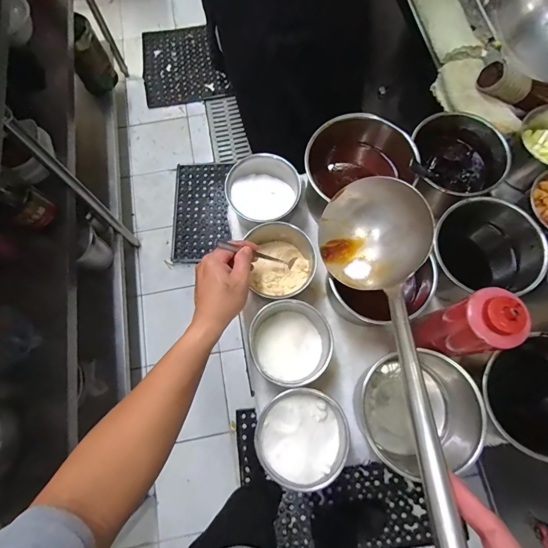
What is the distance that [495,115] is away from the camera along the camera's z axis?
53.3 cm

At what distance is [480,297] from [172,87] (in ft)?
5.146

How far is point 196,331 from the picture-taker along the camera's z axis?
1.297ft

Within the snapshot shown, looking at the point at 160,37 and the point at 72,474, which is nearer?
the point at 72,474

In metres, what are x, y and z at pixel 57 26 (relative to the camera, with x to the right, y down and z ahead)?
(-0.678, -0.774, 1.025)

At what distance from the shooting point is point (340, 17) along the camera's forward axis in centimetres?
62.8

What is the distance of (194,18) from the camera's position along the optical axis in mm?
1654

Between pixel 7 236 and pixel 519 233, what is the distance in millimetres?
964

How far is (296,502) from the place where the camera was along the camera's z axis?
3.549 feet

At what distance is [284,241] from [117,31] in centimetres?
153.5

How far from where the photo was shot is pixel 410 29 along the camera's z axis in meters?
0.785

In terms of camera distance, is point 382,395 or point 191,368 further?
point 382,395

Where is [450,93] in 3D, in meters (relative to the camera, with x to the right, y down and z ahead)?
(0.302, -0.309, 0.560)

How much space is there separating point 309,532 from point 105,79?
174.7cm

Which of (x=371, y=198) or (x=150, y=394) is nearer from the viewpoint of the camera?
(x=150, y=394)

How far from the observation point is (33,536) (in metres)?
0.258

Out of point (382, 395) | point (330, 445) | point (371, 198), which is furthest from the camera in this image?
point (382, 395)

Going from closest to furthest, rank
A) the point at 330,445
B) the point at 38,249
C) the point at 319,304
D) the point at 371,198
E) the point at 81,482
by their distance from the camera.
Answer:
the point at 81,482 < the point at 371,198 < the point at 330,445 < the point at 319,304 < the point at 38,249

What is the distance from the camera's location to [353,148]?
537 millimetres

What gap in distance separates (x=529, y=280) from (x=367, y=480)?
92.9cm

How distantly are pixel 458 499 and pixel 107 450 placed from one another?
319mm

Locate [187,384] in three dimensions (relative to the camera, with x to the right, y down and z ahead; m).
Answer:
(-0.101, 0.129, 0.383)

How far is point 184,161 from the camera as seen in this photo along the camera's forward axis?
1404 mm
